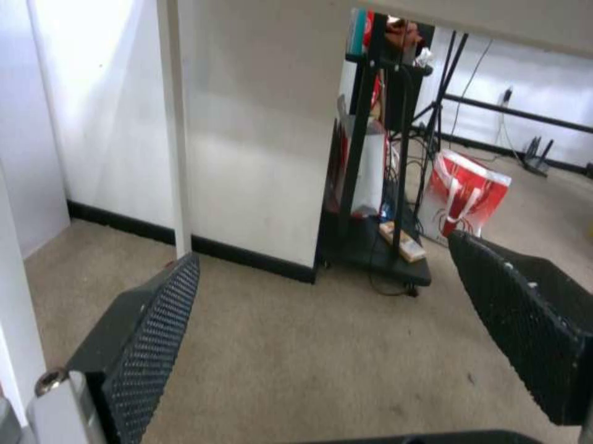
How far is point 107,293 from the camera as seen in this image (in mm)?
852

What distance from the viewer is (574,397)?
0.215 ft

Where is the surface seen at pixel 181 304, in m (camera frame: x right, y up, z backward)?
(-0.038, -0.018, -0.098)

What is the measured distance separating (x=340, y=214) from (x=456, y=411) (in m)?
0.539

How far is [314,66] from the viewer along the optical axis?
2.533 ft

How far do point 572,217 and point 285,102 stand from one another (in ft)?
6.789

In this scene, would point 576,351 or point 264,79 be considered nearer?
point 576,351

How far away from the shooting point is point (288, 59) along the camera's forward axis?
0.774m

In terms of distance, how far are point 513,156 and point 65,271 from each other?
10.570 feet

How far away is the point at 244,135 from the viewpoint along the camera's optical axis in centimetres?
86.5

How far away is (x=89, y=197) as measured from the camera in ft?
3.369

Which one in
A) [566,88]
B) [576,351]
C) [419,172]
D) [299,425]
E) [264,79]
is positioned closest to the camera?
[576,351]

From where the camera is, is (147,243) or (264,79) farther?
(147,243)

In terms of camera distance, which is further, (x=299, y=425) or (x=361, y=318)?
(x=361, y=318)

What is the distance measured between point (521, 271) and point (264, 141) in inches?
32.27

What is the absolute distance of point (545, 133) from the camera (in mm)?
2557

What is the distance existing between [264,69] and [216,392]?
24.27 inches

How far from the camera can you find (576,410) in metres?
0.067

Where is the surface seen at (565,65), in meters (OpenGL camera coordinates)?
(2.139, 0.987, -2.375)

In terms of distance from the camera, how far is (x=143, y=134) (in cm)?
91.1

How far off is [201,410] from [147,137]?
2.030 feet

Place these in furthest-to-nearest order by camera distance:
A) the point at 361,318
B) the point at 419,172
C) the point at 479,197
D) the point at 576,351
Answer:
1. the point at 419,172
2. the point at 479,197
3. the point at 361,318
4. the point at 576,351

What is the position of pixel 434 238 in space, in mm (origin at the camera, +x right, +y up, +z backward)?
(615, -33, -1341)
